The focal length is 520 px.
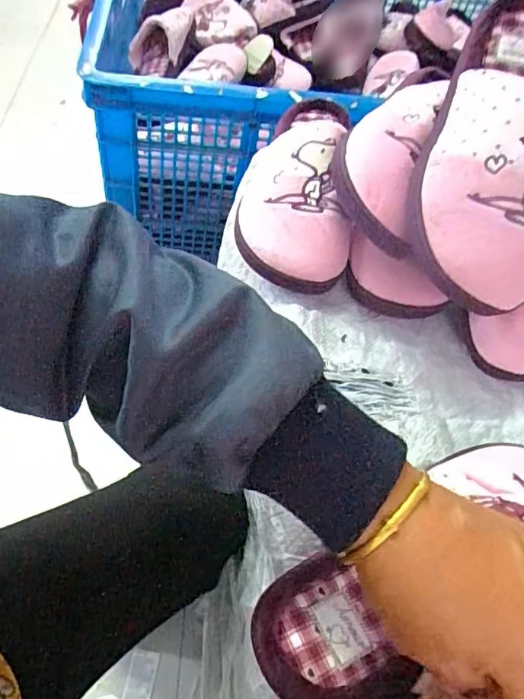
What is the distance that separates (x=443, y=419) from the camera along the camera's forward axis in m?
0.425

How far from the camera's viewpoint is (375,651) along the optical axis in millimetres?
304

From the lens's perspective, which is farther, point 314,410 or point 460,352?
point 460,352

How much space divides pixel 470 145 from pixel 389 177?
5.6cm

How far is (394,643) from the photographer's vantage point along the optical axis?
0.308 meters

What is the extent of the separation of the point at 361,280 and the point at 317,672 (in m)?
0.281

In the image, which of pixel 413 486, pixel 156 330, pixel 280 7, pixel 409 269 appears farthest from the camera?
pixel 280 7

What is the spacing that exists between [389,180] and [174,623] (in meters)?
0.676

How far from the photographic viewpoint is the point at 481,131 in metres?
0.366

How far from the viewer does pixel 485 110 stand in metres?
0.368

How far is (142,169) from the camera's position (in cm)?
69.8

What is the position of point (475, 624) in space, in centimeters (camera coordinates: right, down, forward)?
(9.3, 12.2, 24.8)

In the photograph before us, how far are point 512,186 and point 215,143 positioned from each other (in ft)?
1.374

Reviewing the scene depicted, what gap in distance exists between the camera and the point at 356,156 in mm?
415

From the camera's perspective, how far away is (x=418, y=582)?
0.253 m

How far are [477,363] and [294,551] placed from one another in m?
0.219

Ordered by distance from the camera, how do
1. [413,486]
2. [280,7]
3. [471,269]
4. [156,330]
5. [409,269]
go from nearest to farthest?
1. [156,330]
2. [413,486]
3. [471,269]
4. [409,269]
5. [280,7]

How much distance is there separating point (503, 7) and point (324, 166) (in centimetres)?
17.1

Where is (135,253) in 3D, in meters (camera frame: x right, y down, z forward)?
(-0.065, -0.049, 0.256)

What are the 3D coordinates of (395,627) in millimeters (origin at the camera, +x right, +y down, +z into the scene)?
(62, 132, 260)

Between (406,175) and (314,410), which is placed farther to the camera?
(406,175)

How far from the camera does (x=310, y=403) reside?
255 mm
